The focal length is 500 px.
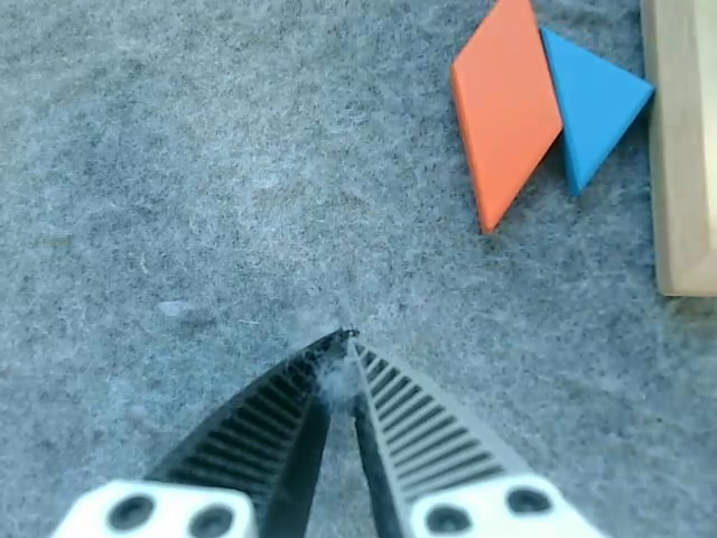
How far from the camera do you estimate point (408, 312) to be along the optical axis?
0.140 meters

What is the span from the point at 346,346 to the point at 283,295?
3.3 centimetres

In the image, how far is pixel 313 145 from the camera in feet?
0.501

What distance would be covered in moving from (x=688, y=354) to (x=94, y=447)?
163 mm

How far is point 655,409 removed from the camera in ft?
0.413

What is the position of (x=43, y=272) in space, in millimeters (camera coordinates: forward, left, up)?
(160, 100, -1)

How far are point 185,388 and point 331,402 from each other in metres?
0.055

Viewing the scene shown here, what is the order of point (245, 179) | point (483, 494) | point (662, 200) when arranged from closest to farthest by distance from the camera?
point (483, 494), point (662, 200), point (245, 179)

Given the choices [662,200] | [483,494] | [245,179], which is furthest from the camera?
[245,179]

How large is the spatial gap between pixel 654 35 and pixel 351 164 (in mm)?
86

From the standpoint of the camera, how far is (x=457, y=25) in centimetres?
15.1

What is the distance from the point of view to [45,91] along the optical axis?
172 millimetres

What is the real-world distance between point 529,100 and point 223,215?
0.093m

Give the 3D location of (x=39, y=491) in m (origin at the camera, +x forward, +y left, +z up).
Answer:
(0.148, 0.094, -0.065)

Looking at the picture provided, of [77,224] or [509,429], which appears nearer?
[509,429]

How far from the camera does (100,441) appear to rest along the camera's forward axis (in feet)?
0.485

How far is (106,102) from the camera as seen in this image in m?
0.167

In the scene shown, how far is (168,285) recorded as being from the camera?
0.501 feet

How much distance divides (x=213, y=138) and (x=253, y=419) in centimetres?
9.6

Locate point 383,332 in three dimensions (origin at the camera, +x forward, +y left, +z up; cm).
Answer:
(14.0, -0.7, -1.8)

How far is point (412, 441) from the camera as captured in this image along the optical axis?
0.090m

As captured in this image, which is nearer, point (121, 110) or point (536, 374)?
point (536, 374)

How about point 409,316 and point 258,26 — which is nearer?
point 409,316
